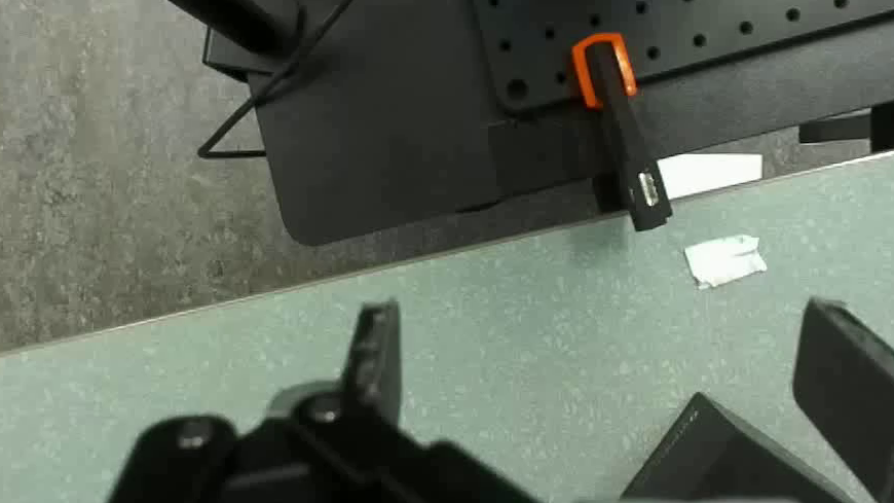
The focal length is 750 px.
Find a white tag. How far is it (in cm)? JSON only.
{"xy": [729, 266], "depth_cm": 44.7}
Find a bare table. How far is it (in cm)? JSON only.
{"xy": [38, 484], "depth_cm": 49.9}
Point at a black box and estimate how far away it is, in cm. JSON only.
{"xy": [674, 452], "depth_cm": 42.6}
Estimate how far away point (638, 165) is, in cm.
42.0
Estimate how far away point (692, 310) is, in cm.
45.0
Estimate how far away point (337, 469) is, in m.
0.103
